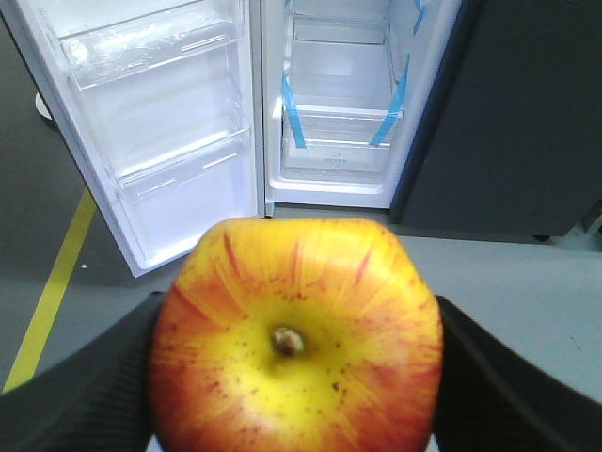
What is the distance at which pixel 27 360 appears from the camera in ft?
3.64

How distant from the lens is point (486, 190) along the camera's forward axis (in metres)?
1.15

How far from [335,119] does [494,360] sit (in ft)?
3.54

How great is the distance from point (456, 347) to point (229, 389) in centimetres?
4.6

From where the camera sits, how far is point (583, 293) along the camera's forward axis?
124.1 centimetres

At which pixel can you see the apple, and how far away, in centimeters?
(296, 321), 8.6 centimeters

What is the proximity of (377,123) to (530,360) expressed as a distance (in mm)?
686

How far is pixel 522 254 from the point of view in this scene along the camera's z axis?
4.305ft

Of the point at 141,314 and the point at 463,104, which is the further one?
the point at 463,104

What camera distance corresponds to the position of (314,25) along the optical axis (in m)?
1.35

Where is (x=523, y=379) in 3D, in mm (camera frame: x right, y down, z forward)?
(38, 29, 79)

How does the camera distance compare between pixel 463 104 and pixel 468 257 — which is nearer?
pixel 463 104

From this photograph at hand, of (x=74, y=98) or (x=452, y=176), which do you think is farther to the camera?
(x=452, y=176)

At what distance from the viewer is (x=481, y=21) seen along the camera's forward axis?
0.80 meters

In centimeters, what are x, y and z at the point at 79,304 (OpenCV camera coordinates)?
(-56.1, 24.2, 120.0)

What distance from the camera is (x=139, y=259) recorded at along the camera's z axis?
1110mm

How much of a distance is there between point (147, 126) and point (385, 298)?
0.84m

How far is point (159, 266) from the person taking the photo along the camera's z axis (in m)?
1.25
